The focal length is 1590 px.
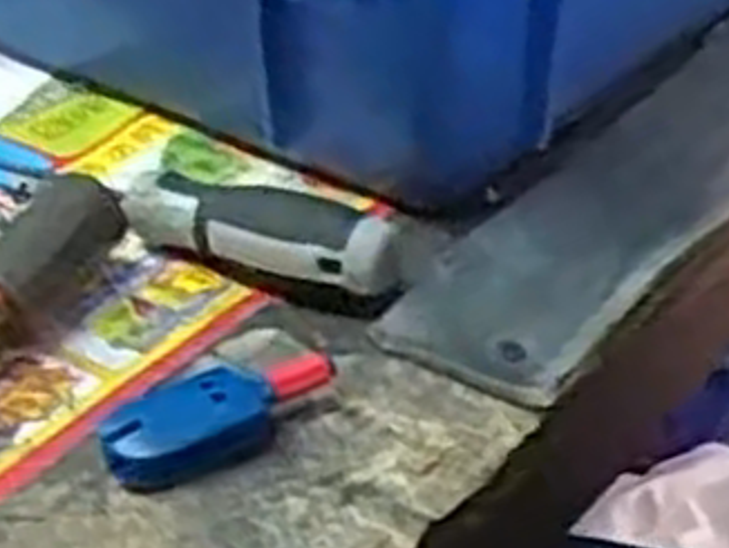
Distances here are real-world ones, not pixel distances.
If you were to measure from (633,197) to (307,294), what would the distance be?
0.336ft

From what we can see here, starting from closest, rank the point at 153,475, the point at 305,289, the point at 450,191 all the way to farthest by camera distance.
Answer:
the point at 153,475, the point at 305,289, the point at 450,191

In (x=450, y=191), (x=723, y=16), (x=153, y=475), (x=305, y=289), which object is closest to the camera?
(x=153, y=475)

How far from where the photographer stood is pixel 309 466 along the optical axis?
0.361 metres

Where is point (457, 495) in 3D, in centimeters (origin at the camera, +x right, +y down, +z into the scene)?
(2.1, 5.0, 35.5)

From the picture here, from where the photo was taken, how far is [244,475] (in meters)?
0.357

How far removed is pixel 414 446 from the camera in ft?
1.200

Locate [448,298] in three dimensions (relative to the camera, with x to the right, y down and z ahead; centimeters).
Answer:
(2.1, 0.6, 40.7)

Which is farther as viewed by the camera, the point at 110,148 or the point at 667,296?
the point at 110,148

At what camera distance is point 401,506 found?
0.349m

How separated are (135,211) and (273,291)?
4.8 cm

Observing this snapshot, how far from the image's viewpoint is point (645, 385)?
43.2 centimetres

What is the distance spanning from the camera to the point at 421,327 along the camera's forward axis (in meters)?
0.401

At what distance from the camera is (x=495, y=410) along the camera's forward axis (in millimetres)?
374

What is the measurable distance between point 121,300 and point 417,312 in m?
0.078

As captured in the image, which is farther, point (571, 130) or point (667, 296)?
point (571, 130)

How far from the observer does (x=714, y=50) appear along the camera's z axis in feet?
1.743

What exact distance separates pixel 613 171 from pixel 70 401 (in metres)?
0.177

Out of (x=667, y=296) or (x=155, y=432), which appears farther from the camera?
(x=667, y=296)

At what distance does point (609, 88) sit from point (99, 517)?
23.6cm

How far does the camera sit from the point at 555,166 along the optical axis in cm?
46.5

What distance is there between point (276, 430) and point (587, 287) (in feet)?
0.303

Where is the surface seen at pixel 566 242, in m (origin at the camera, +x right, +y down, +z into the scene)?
(0.054, -0.008, 0.431)
